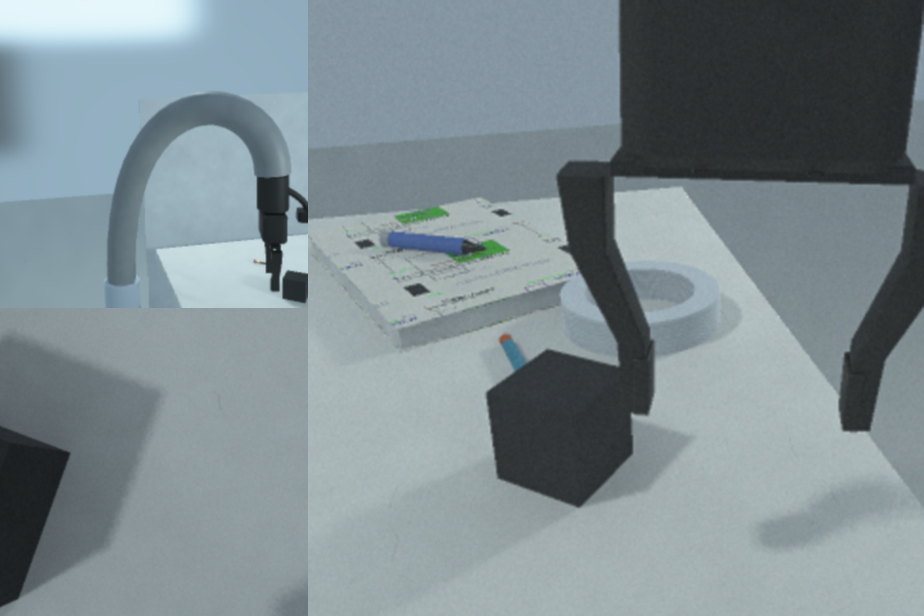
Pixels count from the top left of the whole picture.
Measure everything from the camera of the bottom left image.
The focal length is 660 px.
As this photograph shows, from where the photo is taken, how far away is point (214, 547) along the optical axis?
0.204 meters

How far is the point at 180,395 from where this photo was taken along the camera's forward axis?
0.208 meters

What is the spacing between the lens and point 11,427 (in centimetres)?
21.6

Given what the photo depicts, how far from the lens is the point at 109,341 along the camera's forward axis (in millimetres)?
212
